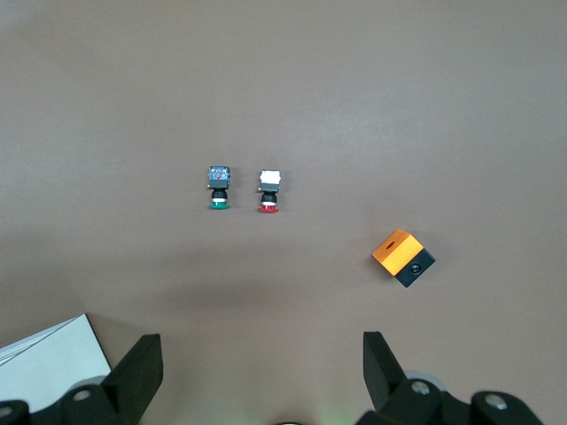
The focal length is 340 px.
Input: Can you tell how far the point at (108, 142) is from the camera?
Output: Somewhere near 65.9 centimeters.
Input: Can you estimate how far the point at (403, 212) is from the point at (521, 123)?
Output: Estimated: 27.1 centimeters.
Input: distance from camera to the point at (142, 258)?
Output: Roughly 68.0 centimeters.
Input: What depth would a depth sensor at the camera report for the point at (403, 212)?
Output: Close to 65.7 centimeters.
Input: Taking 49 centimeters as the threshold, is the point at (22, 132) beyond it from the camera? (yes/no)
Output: Yes
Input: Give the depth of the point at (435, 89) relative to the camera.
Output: Approximately 63.1 centimeters.
